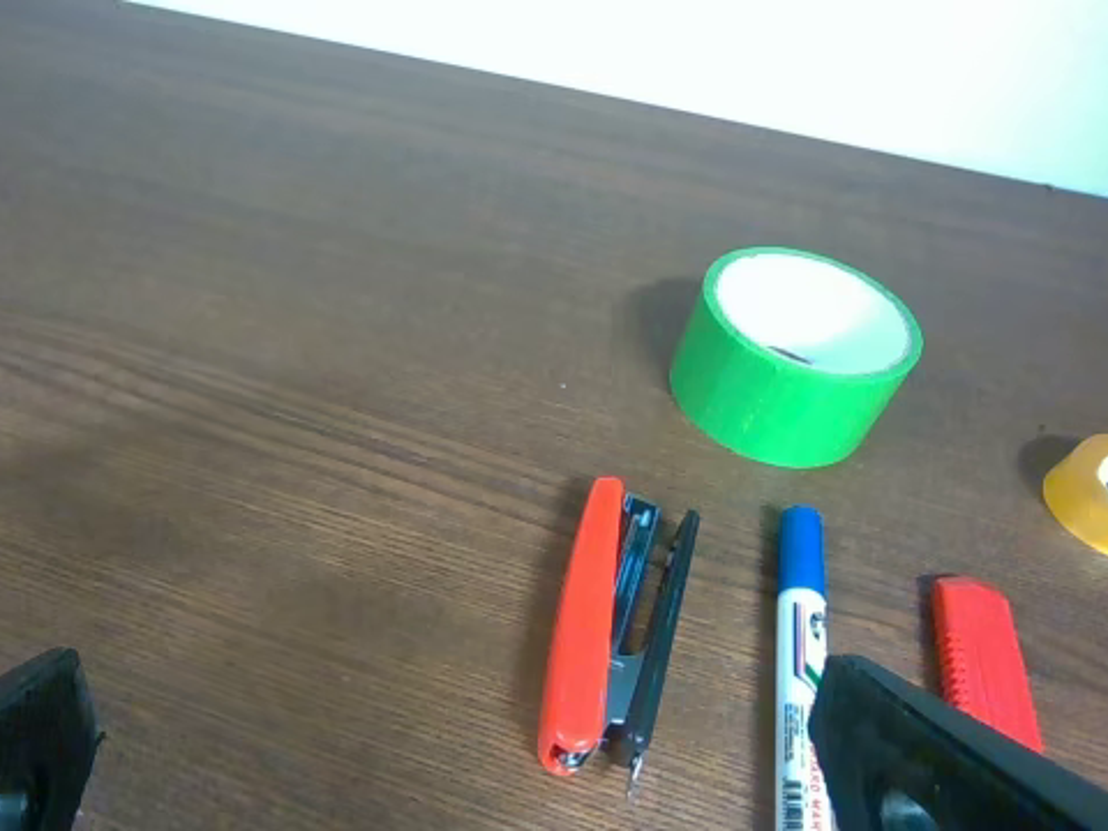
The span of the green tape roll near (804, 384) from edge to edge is 3.2 inches.
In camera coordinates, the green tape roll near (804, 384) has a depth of 11.1 inches.
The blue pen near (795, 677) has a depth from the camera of 9.1 inches.
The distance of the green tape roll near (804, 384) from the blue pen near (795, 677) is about 4.3 inches.
